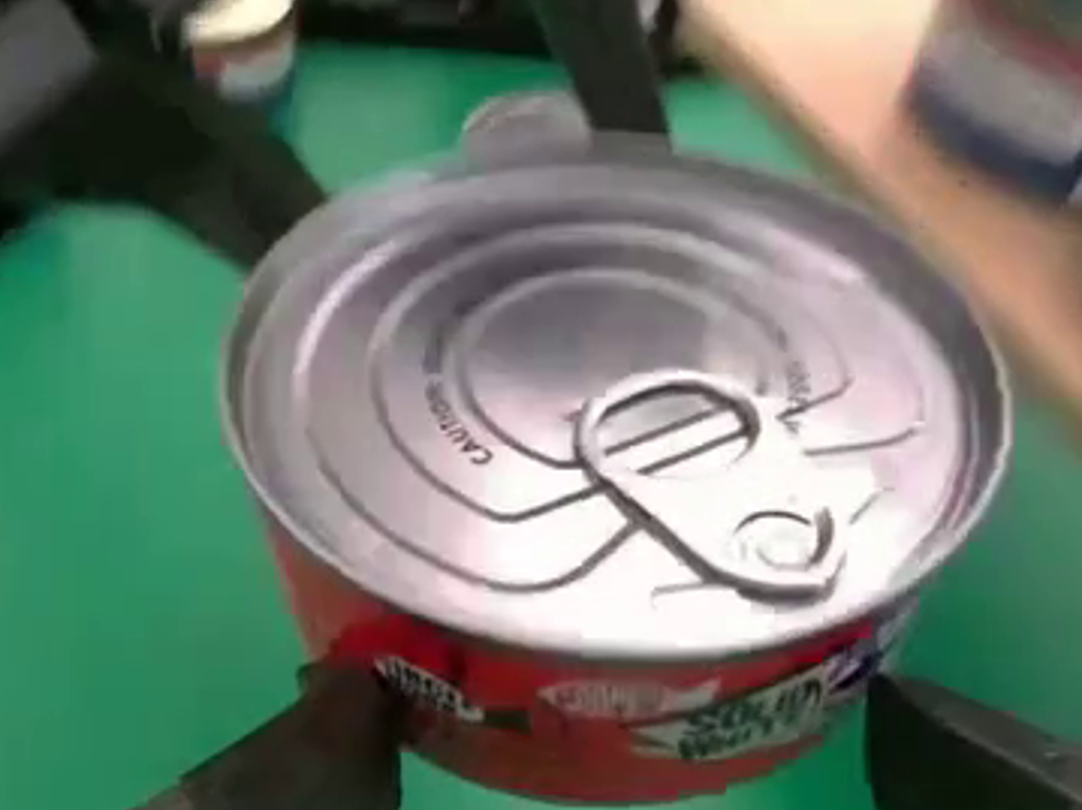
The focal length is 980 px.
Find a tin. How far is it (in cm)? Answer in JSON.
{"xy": [616, 392], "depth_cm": 10.5}
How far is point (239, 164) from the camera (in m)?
0.14
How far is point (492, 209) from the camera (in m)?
0.12
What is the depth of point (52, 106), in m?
0.13
